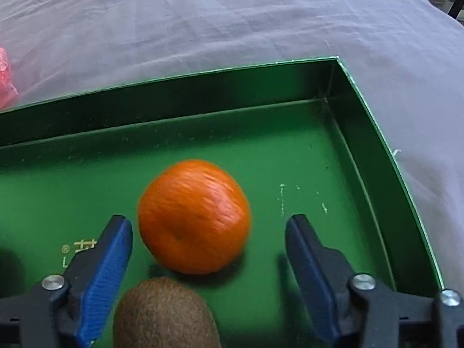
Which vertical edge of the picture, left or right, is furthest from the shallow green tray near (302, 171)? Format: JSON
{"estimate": "left"}
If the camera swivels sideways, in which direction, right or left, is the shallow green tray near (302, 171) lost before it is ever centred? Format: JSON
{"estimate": "left"}
